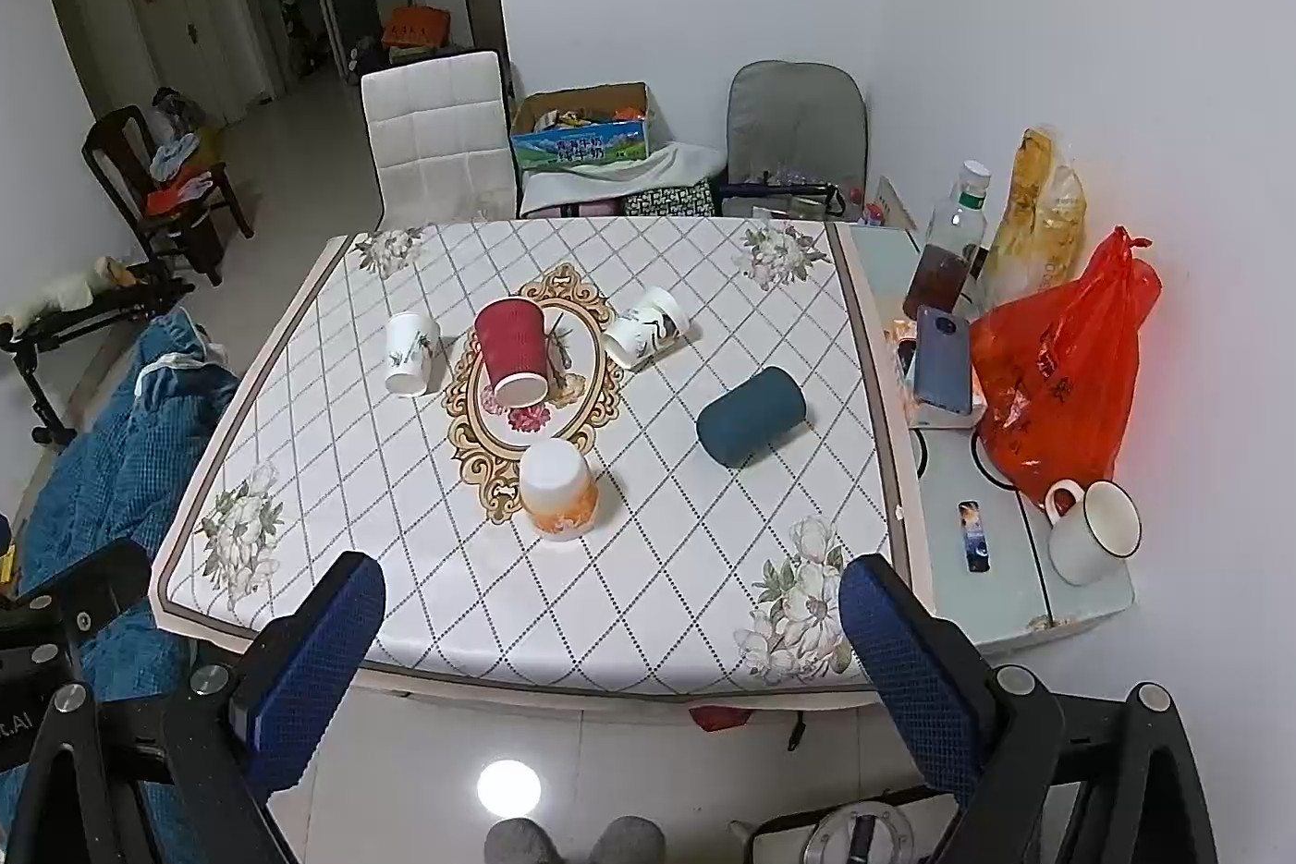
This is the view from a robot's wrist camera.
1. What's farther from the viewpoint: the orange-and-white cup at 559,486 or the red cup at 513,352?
red cup
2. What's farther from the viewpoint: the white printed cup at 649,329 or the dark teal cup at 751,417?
white printed cup
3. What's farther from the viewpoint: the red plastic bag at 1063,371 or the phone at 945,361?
phone
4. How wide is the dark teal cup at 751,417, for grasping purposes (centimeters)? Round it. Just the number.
8
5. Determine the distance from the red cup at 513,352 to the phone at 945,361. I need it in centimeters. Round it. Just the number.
55
